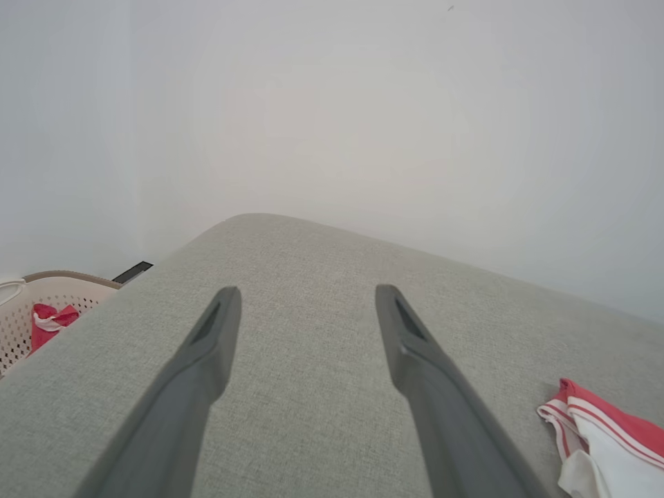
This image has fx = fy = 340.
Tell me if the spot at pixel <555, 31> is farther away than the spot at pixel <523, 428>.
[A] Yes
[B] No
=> A
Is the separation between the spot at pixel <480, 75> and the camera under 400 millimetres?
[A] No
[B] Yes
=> A
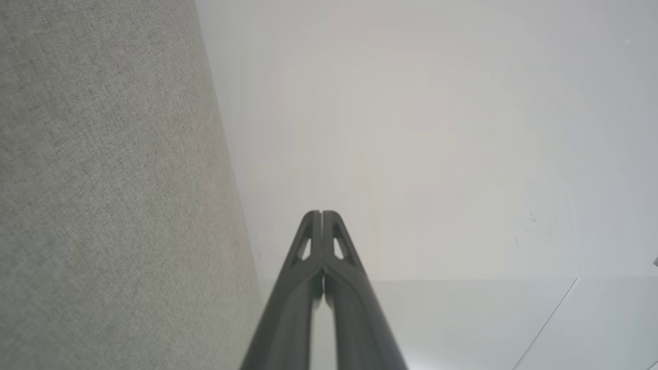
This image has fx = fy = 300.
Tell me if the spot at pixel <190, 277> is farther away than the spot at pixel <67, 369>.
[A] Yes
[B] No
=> A
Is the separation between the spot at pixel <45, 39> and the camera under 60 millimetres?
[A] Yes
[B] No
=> B
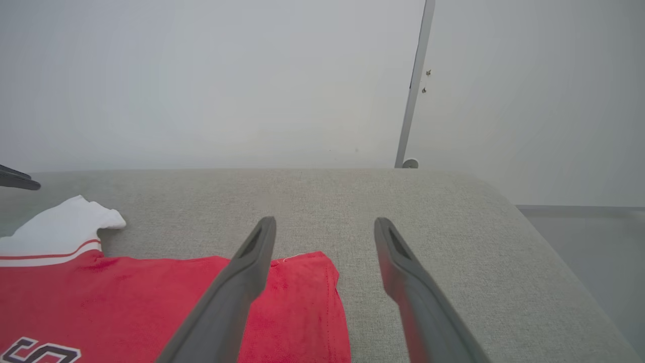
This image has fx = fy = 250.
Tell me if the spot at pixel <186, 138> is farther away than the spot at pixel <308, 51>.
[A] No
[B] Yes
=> B
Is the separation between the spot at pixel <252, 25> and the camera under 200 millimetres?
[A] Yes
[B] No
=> B
